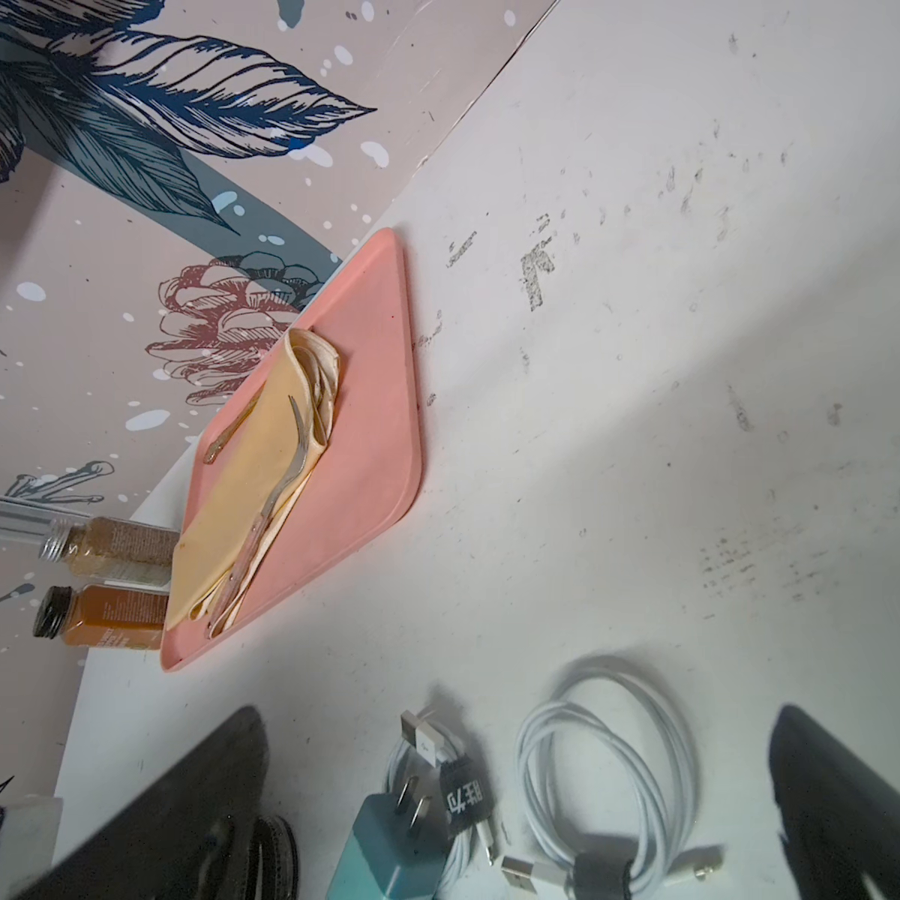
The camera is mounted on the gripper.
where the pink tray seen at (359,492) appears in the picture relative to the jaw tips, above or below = above
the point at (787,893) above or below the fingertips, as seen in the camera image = below
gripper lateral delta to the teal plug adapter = left by 5.2 cm
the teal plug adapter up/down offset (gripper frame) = down by 14.7 cm
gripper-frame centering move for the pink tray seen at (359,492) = left by 11.6 cm / down by 10.3 cm
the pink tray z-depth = 36.3 cm
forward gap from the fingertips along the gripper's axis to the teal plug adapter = 5.3 cm
